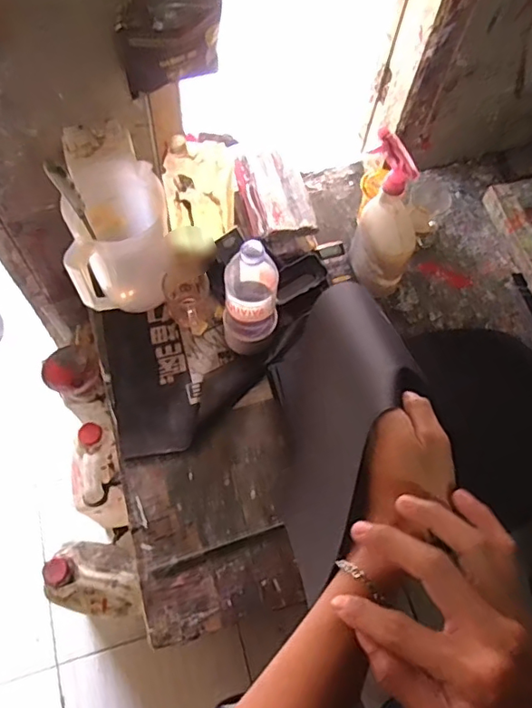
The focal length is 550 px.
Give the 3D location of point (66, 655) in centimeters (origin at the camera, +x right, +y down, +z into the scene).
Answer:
(-42.2, 63.7, 118.3)

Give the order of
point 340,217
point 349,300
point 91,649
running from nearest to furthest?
point 349,300, point 340,217, point 91,649

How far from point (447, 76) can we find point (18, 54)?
0.633 metres

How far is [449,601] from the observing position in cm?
29.9

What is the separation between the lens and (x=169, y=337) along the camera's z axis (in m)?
0.848

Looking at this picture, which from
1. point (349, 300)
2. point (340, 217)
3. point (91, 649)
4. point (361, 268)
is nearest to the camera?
point (349, 300)

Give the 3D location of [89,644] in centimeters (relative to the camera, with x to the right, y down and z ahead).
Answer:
(-37.5, 61.6, 118.5)

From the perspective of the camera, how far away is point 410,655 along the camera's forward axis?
0.975 feet

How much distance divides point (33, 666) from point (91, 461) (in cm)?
48.8

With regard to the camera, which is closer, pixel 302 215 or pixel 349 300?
pixel 349 300

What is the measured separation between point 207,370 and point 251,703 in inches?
21.30

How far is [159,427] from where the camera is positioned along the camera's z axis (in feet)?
2.603

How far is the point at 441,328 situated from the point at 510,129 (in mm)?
413

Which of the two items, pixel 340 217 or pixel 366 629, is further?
pixel 340 217

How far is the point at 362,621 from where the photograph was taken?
1.035 feet

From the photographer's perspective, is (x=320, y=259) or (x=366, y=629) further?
(x=320, y=259)

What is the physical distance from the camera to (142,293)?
0.834 meters

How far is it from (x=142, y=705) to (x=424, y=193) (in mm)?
1157

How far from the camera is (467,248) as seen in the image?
0.943m

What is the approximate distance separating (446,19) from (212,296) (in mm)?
529

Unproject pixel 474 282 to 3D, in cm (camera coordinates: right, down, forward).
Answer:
(35.0, -12.0, 92.1)

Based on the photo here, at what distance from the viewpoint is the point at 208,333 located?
0.854 metres

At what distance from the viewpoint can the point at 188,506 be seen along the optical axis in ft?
2.495
